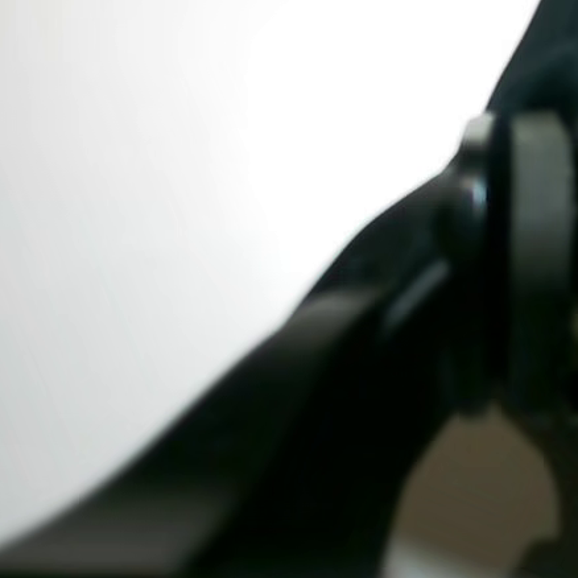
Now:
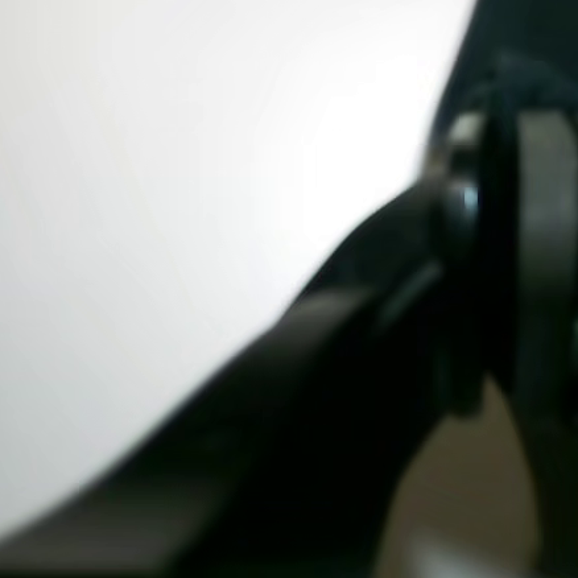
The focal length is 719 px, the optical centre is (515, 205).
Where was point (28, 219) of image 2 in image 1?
[222, 44]
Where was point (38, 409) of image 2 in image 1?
[233, 196]
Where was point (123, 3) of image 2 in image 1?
out of view
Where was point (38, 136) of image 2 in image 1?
out of view
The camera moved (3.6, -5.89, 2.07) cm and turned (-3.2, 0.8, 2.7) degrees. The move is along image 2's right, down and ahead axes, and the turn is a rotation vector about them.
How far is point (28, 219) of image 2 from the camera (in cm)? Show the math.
In image 1: (222, 44)
Lens distortion: small
With the camera's turn undone = (222, 44) rotated by (3.2, -0.8, -2.7) degrees = (198, 15)
Shift in y = 15 − 219 = -204 px
Pixels from centre = 15 − 205 = -190 px
Depth = (focal length × move down − pixels from centre × move ahead) / shift = (719 × (-5.89) − (-190) × 2.07) / (-204) = (-4234.91 − (-393.3)) / (-204) = -3841.61 / (-204) = 18.8 cm
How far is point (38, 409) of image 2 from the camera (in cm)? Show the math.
In image 1: (233, 196)
Lens distortion: small
With the camera's turn undone = (233, 196) rotated by (3.2, -0.8, -2.7) degrees = (220, 169)
Shift in y = 169 − 409 = -240 px
Pixels from centre = 169 − 205 = -36 px
Depth = (focal length × move down − pixels from centre × move ahead) / shift = (719 × (-5.89) − (-36) × 2.07) / (-240) = (-4234.91 − (-74.52)) / (-240) = -4160.39 / (-240) = 17.3 cm
